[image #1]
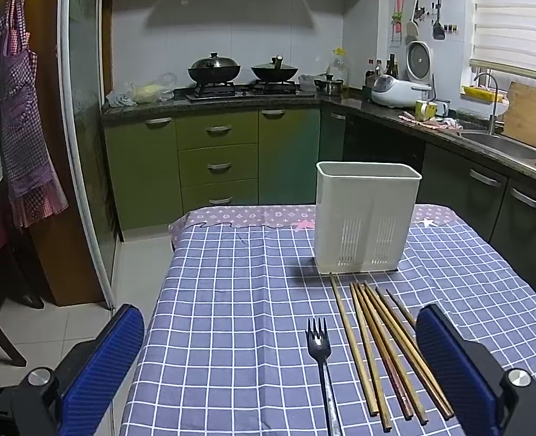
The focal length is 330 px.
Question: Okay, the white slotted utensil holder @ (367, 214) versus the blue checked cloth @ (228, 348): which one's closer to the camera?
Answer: The blue checked cloth

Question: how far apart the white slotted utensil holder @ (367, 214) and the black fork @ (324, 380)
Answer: 22.9 centimetres

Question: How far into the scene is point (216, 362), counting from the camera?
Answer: 33.9 centimetres

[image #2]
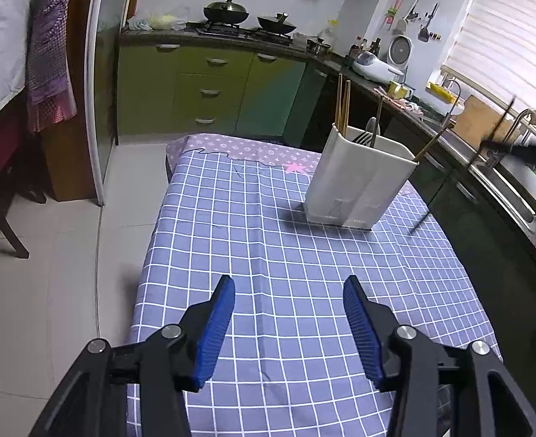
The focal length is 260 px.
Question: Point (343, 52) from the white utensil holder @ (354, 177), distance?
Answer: 206.4 centimetres

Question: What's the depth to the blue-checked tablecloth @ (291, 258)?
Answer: 36.7 centimetres

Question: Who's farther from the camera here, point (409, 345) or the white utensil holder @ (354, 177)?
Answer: The white utensil holder @ (354, 177)

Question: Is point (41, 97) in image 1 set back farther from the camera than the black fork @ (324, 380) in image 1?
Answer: Yes

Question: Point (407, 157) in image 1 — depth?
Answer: 127.8 centimetres

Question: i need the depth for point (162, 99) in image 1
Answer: 182.1 centimetres

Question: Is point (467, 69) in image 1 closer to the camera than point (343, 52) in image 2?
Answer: Yes

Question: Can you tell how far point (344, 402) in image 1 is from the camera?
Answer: 28.9 centimetres

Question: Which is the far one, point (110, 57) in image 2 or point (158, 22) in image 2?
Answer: Point (158, 22) in image 2

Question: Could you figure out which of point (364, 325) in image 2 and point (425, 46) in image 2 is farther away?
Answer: Point (425, 46) in image 2

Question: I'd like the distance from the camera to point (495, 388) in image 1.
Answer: 6.2 centimetres

